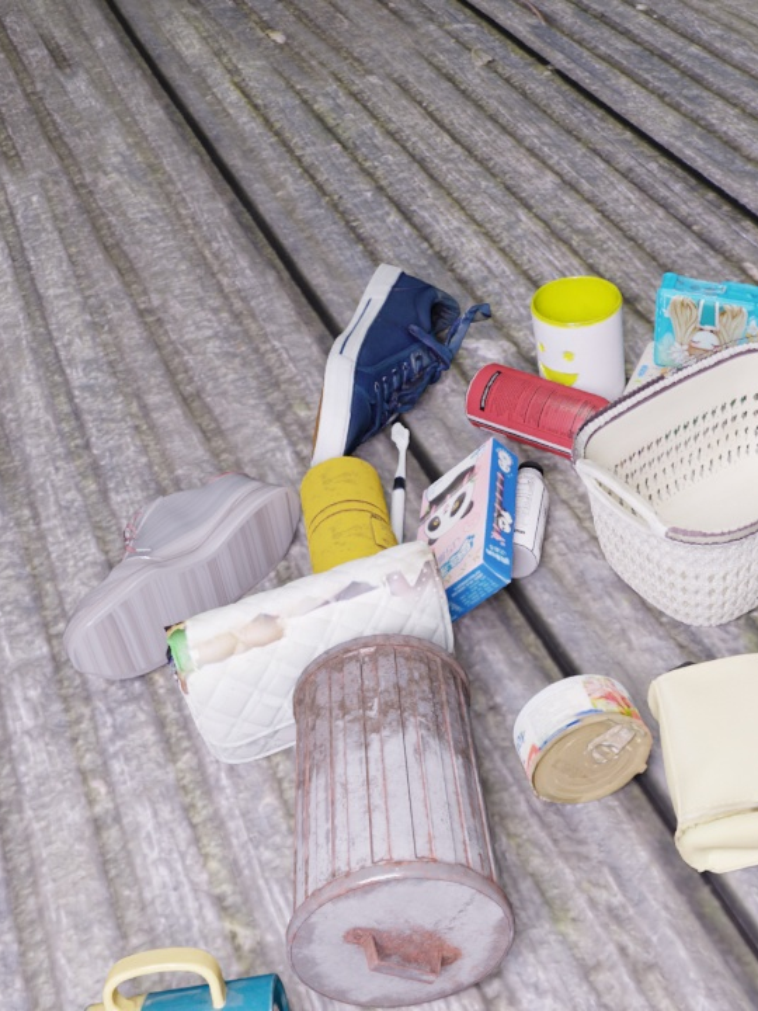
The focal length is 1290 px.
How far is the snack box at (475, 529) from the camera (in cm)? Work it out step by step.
Opposite edges: (470, 453), (461, 618)
Real size across the line of sight ≈ 13.2 cm
Size in the image = sqrt((470 - 461)^2 + (618 - 453)^2) = 165 px
Depth = focal length * real size / size in the image = 1290 * 13.2 / 165 = 103.2 cm
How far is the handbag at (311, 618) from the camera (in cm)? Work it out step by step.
Opposite edges: (184, 702), (448, 607)
Real size across the line of sight ≈ 19.8 cm
Size in the image = sqrt((448 - 184)^2 + (702 - 607)^2) = 281 px
Depth = focal length * real size / size in the image = 1290 * 19.8 / 281 = 90.9 cm
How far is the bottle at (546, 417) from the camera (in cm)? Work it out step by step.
Opposite edges: (468, 386), (582, 426)
Real size across the line of sight ≈ 10.7 cm
Size in the image = sqrt((582 - 468)^2 + (426 - 386)^2) = 121 px
Depth = focal length * real size / size in the image = 1290 * 10.7 / 121 = 114.1 cm
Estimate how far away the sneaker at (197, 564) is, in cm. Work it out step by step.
Opposite edges: (76, 670), (291, 488)
Real size across the line of sight ≈ 22.5 cm
Size in the image = sqrt((291 - 76)^2 + (670 - 488)^2) = 282 px
Depth = focal length * real size / size in the image = 1290 * 22.5 / 282 = 102.9 cm
